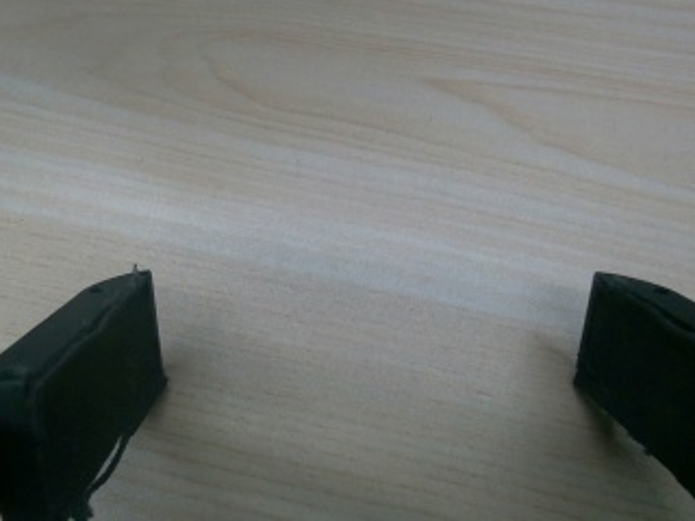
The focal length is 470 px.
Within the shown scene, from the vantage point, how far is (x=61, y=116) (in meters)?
0.130

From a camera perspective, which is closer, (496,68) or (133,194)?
(133,194)

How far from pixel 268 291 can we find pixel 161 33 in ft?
0.323

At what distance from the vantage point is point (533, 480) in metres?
0.091

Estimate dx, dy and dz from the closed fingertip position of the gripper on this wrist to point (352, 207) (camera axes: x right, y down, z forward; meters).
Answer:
(-0.003, -0.020, 0.006)

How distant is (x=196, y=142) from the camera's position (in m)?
0.127

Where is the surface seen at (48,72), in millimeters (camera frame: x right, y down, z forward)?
(-91, -57, 138)

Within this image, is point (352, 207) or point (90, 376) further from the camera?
point (352, 207)

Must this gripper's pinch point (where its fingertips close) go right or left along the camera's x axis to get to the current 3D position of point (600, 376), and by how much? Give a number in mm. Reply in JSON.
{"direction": "right", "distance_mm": 40}

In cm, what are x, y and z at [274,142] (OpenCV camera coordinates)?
(-2.0, -3.2, 12.8)

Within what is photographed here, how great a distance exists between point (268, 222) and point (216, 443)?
52mm

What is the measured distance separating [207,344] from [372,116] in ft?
0.252

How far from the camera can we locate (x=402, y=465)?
9.1 cm

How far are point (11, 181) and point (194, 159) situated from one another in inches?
1.87

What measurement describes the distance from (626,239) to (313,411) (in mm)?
85

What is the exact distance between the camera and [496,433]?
0.310 ft

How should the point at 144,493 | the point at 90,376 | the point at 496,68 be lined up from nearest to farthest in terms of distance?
the point at 90,376, the point at 144,493, the point at 496,68

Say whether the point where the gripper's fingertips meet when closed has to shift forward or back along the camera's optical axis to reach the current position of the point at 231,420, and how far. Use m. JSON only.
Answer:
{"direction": "back", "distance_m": 0.019}

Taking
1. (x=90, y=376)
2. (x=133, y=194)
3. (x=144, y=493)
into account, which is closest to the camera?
(x=90, y=376)

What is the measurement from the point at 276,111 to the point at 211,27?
0.044 meters

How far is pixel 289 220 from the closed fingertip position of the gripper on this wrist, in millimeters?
25

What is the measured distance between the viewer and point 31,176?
0.120 meters

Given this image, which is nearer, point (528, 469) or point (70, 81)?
point (528, 469)

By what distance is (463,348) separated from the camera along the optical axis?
10.3cm

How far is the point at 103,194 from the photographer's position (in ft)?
0.386

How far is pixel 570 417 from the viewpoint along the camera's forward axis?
0.097m

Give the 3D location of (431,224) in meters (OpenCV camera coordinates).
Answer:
(0.020, -0.009, 0.117)
